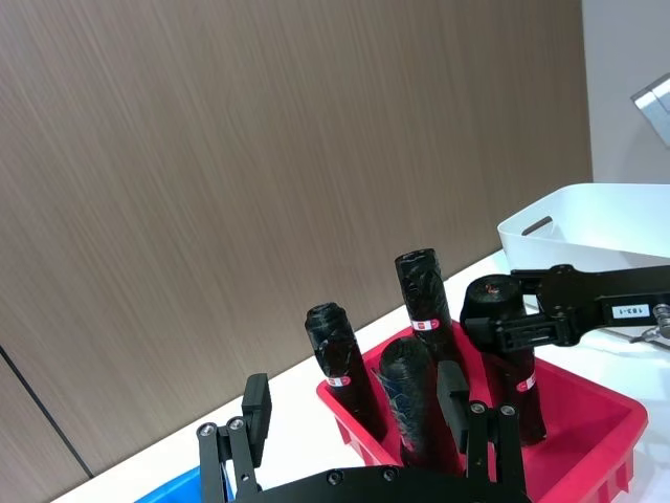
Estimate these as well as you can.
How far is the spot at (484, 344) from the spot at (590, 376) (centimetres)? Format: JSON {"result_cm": 18.8}
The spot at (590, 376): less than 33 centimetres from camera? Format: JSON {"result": false}
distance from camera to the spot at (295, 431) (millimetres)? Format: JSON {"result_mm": 494}
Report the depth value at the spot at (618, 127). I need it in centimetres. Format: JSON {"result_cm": 77.6}
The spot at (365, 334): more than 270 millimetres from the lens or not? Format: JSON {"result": true}
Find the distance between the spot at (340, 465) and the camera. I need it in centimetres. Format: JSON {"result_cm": 42.7}
